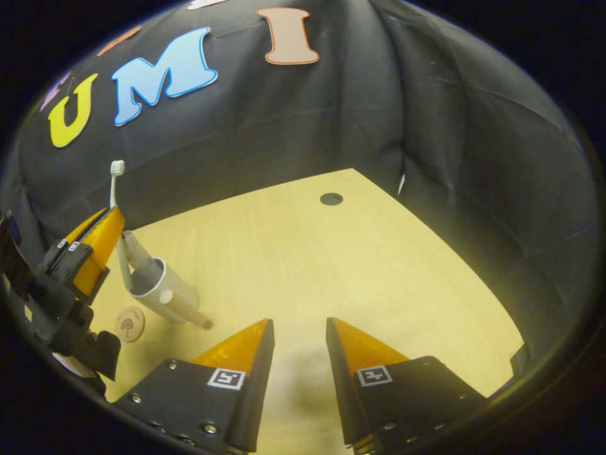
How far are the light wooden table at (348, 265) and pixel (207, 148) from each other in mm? That's roughly 476 mm.
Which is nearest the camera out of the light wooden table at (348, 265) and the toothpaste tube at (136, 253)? The nearer one is the toothpaste tube.
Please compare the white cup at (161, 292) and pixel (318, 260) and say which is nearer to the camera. The white cup at (161, 292) is the nearer one.
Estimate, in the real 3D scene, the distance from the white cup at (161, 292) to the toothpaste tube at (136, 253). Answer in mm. Around 72 mm, point to point.
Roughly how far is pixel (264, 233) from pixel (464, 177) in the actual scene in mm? Roughly 557 mm.
